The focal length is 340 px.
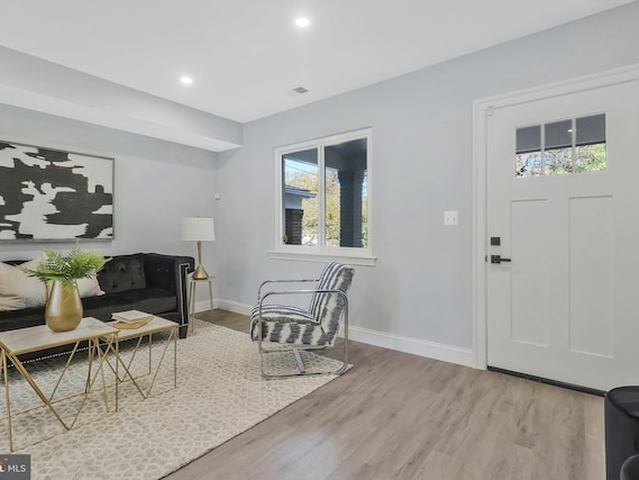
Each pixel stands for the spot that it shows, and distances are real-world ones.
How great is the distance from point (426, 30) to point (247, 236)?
10.2ft

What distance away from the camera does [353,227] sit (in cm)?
364

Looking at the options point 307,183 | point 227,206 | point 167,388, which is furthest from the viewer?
point 227,206

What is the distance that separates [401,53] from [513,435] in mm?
2808

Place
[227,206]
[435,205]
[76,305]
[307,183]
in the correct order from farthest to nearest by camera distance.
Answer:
1. [227,206]
2. [307,183]
3. [435,205]
4. [76,305]

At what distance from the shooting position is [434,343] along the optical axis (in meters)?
3.02

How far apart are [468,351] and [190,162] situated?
13.4 ft

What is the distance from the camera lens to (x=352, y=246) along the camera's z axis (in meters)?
3.65

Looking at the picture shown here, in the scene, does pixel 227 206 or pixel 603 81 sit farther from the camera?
pixel 227 206

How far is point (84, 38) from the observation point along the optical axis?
8.28 ft

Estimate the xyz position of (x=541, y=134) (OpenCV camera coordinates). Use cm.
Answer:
(165, -78, 254)

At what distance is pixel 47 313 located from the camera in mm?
2001

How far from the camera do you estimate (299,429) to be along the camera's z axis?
195cm

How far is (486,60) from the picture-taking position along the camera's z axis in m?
2.75

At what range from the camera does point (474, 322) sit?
2803 mm

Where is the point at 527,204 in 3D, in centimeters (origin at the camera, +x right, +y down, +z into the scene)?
(157, -27, 259)

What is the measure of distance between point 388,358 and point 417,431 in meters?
1.11

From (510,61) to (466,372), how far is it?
8.09 feet

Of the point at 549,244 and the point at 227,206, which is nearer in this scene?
the point at 549,244

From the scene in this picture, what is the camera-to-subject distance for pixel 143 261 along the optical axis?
389cm

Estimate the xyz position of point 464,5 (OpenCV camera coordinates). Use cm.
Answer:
(94, -153, 222)

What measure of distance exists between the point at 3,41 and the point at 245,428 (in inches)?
132

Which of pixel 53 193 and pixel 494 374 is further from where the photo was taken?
pixel 53 193
